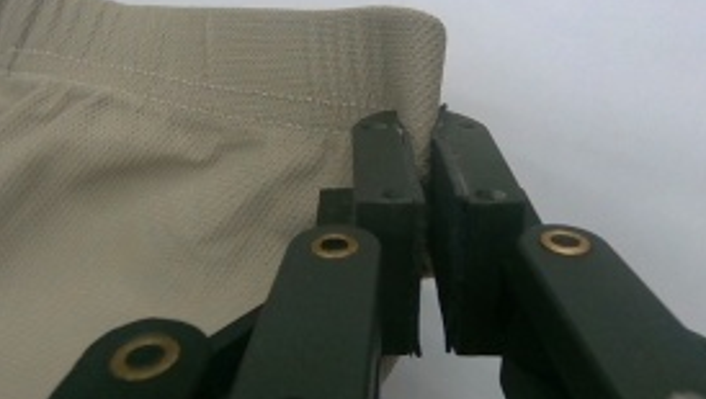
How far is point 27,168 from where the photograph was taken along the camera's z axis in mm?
185

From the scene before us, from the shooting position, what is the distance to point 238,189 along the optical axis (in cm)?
16.9

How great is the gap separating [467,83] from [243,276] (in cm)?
10.3

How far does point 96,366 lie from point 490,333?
0.054 meters

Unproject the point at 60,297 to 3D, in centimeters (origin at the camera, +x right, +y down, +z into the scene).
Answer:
(-8.8, 2.9, 17.4)

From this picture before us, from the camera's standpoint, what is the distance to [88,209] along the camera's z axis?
183mm

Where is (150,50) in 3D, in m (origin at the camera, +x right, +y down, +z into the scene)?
(-0.063, -0.047, 0.175)

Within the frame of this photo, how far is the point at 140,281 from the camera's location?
172mm

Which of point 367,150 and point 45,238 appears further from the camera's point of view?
point 45,238

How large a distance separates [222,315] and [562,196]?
0.354ft

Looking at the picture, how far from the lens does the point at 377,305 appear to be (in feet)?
0.220

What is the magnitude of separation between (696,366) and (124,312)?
153 millimetres

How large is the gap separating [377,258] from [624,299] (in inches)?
1.17

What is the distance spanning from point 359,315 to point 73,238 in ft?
0.485

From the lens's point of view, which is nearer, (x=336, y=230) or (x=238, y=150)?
(x=336, y=230)

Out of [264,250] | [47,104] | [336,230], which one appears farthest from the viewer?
[47,104]

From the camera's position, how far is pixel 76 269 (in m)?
0.177

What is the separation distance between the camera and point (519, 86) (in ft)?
0.644

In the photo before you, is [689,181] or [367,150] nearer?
[367,150]

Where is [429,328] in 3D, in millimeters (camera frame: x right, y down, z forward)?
(21, 35, 156)

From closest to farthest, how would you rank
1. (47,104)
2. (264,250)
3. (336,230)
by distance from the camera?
1. (336,230)
2. (264,250)
3. (47,104)

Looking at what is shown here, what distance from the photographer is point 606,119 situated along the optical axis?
0.607 ft

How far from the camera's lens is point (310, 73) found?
0.486 feet
